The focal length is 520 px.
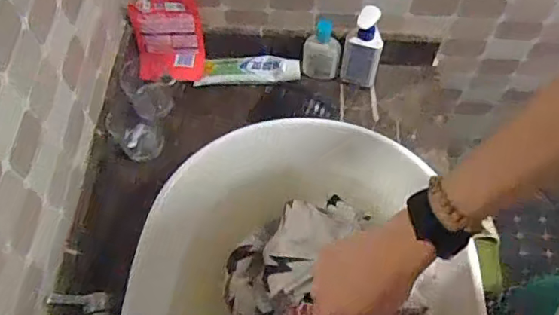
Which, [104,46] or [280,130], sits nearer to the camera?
[280,130]

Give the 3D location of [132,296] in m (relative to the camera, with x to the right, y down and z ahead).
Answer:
(-0.171, 0.162, 0.623)

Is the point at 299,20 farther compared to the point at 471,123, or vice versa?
the point at 471,123

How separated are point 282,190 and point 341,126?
0.118m

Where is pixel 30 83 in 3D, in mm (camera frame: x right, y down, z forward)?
(-281, -84, 601)

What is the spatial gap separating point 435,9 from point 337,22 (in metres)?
0.156

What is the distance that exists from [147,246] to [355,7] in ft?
1.564

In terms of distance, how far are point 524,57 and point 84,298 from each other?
31.58 inches

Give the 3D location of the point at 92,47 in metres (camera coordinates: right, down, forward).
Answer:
(-0.274, -0.161, 0.776)

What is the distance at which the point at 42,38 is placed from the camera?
628 mm

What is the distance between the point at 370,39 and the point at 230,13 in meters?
0.234

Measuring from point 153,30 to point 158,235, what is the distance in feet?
1.262

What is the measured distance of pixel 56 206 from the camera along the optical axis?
2.284ft

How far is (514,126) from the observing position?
17.56 inches

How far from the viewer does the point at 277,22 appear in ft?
2.857

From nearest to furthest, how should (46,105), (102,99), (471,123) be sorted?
(46,105), (102,99), (471,123)

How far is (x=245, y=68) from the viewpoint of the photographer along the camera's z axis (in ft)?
2.961

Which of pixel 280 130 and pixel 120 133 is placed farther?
pixel 120 133

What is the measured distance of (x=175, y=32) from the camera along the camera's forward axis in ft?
2.913

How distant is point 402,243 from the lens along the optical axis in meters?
0.476

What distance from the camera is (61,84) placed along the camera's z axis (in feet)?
2.223

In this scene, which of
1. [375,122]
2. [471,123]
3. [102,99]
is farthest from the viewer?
[471,123]

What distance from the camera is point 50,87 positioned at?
25.45 inches
